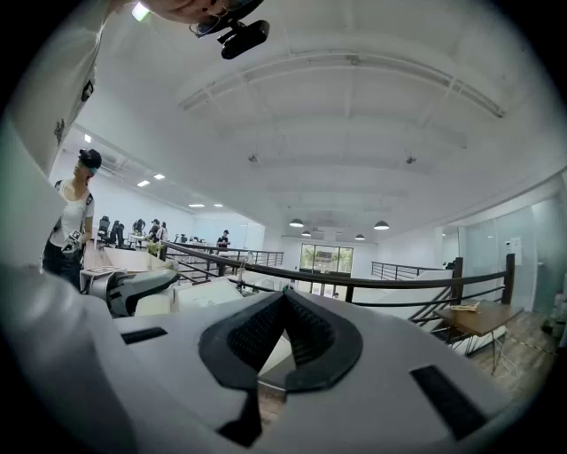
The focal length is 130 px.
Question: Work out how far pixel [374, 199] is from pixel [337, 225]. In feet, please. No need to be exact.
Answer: ~9 feet

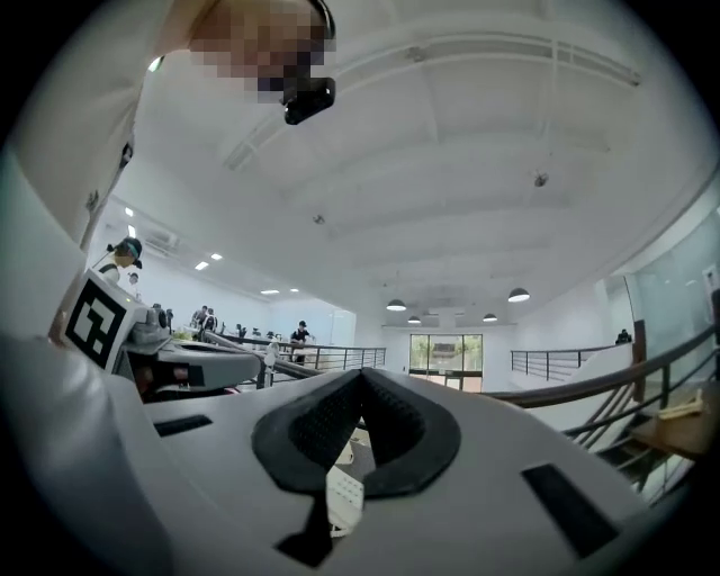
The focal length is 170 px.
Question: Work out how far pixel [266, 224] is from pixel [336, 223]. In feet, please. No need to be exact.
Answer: ~5 feet

